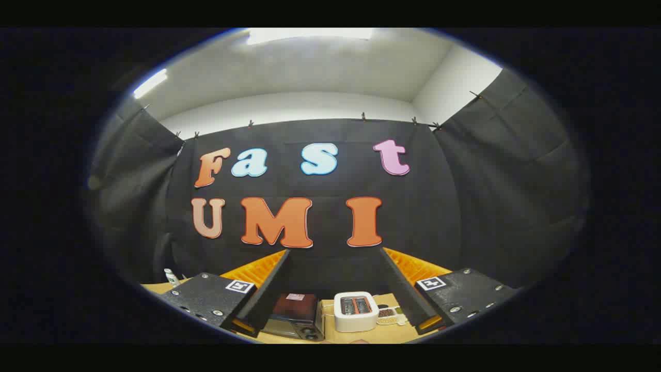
what is distance of the surface at (313, 246) to the camera
[A] 1629 mm [B] 3162 mm [C] 432 mm [D] 839 mm
Answer: D
what is distance of the surface at (420, 170) to the camera
[A] 986 mm [B] 1742 mm [C] 558 mm
Answer: A
what is distance of the surface at (431, 154) to the camera
[A] 9833 mm [B] 1018 mm [C] 2168 mm [D] 4617 mm
Answer: B
what is distance of the surface at (240, 179) to the camera
[A] 958 mm [B] 660 mm
Answer: A
what is distance of the surface at (200, 244) to the camera
[A] 386 mm [B] 1754 mm [C] 181 mm [D] 823 mm
Answer: D
